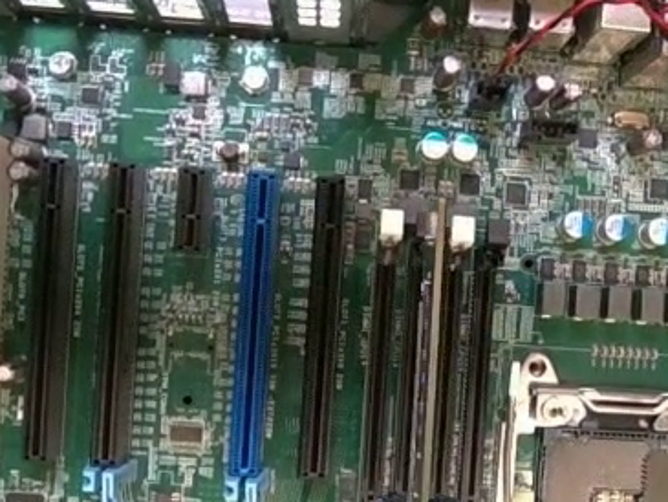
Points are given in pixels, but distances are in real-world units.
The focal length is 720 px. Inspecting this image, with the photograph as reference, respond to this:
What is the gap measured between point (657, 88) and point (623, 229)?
4.9 centimetres

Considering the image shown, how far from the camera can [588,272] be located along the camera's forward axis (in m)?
0.22

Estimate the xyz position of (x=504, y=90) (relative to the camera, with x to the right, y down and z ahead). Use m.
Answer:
(0.049, -0.046, 0.212)

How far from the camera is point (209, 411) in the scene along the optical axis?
0.716 feet

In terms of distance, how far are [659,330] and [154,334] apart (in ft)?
0.52

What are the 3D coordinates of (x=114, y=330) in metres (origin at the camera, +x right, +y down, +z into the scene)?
(-0.064, 0.023, 0.210)

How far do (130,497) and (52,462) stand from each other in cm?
2.6

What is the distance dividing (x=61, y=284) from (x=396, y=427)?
0.357 ft

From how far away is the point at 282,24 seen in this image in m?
0.22

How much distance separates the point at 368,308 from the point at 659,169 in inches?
4.02

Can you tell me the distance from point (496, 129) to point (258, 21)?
0.08m

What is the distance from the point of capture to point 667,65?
0.685 feet

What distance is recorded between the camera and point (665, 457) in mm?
217

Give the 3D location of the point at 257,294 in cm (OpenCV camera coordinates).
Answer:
(-2.3, 1.3, 21.3)

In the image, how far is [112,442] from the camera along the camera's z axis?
20.7cm

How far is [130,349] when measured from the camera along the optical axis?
21.7 cm

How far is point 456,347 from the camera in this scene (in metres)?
0.22

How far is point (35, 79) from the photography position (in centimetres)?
22.6
